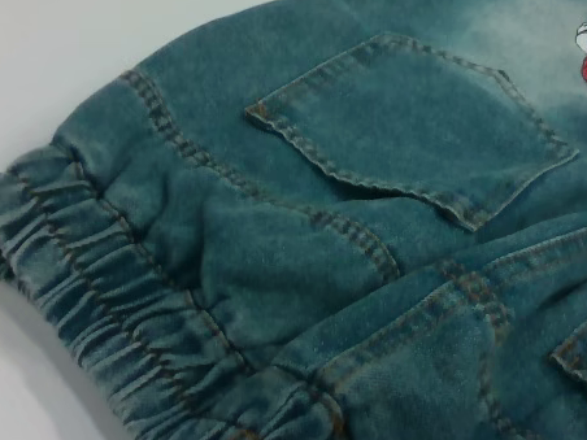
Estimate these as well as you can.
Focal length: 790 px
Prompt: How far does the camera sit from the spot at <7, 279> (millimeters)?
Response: Roughly 268 millimeters.

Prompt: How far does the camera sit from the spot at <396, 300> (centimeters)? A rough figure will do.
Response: The depth is 27 centimeters.

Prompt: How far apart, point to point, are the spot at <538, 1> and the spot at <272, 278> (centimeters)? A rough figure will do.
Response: 29 centimeters

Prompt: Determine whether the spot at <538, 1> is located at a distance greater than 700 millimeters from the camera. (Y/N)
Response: N

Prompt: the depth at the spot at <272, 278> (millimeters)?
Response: It's roughly 268 millimeters from the lens.

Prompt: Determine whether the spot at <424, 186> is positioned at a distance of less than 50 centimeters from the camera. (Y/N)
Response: Y

